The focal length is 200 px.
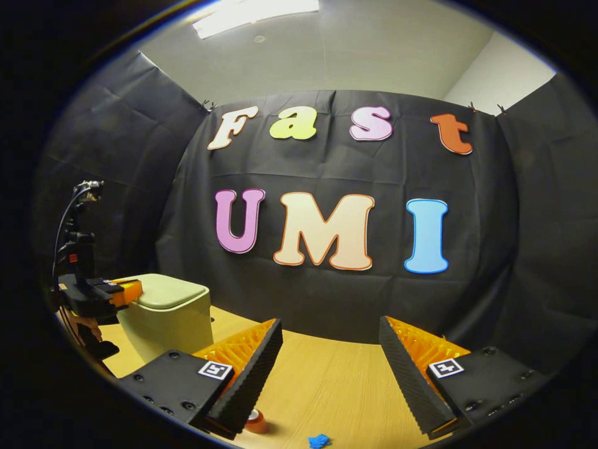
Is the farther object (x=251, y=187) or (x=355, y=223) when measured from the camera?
(x=251, y=187)

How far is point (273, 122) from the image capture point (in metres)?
0.902

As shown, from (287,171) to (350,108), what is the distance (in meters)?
0.498

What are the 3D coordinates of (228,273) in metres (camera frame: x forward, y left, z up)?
(0.823, 0.317, -0.239)

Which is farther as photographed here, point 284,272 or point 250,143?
point 250,143

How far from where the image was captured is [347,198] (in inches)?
28.16

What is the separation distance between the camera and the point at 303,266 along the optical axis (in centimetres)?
72.4

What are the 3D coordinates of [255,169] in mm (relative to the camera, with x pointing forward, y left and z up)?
(862, 203, 278)

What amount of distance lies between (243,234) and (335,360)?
0.644 metres

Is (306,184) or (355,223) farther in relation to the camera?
(306,184)

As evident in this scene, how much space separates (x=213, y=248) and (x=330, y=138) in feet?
2.533

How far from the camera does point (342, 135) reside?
793 mm

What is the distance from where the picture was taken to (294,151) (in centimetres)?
82.9

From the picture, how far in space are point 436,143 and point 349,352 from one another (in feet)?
3.335

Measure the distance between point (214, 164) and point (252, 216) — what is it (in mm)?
438

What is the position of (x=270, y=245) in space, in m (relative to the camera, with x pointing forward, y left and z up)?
(0.779, 0.116, -0.092)

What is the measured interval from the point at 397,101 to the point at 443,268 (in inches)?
36.54

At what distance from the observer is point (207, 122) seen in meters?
1.065

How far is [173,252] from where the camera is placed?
37.68 inches

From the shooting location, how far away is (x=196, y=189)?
963mm

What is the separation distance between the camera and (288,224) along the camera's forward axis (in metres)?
0.769
